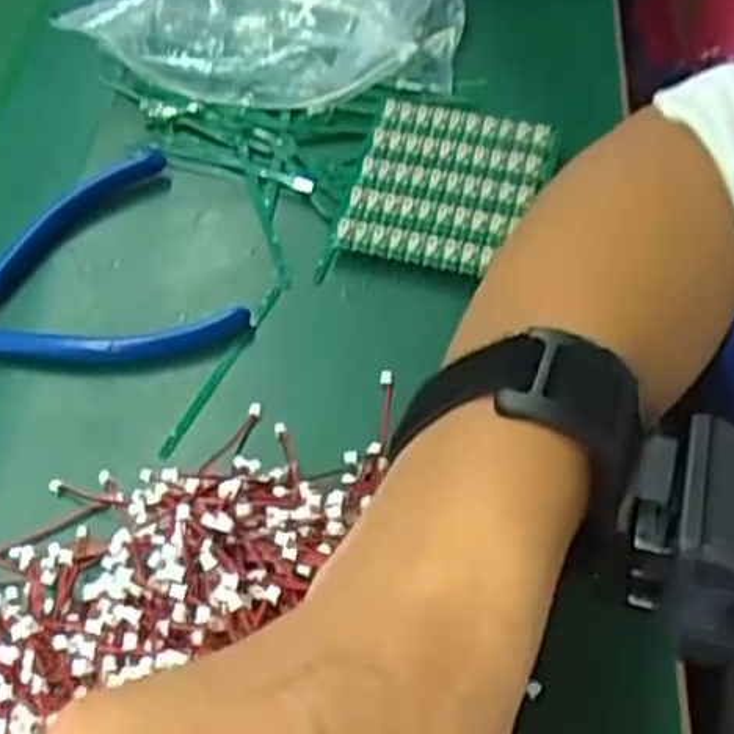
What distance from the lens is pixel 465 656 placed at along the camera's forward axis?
19.2 centimetres

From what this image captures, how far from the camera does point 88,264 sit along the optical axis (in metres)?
0.420

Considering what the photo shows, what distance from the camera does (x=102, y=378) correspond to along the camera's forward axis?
383 millimetres

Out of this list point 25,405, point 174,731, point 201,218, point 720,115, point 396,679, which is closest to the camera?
point 174,731

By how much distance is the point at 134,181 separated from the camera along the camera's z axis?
441 millimetres

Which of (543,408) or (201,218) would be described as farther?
(201,218)

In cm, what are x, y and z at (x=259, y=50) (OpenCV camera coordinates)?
(-5.2, -15.4, 47.3)

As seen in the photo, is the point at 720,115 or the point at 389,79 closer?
the point at 720,115

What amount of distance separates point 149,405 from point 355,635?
20.5 cm

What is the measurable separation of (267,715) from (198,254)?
0.286m

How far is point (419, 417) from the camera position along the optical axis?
25.0 centimetres

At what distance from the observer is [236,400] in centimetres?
38.2

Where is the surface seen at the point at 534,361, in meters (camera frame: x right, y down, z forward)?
(0.041, -0.001, 0.248)

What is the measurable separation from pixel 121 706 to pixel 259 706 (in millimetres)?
24

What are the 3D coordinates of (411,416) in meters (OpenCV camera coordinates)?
(0.011, 0.013, 0.255)

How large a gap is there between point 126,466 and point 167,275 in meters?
0.099

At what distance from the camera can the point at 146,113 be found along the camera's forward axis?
468 mm

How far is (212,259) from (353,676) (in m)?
0.270

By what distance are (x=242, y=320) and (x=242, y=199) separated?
7.1 centimetres

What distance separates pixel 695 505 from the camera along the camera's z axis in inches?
9.46

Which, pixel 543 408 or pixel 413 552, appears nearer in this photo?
pixel 413 552

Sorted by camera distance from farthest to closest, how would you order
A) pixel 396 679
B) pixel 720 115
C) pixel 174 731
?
pixel 720 115 > pixel 396 679 > pixel 174 731

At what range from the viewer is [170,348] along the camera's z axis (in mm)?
385
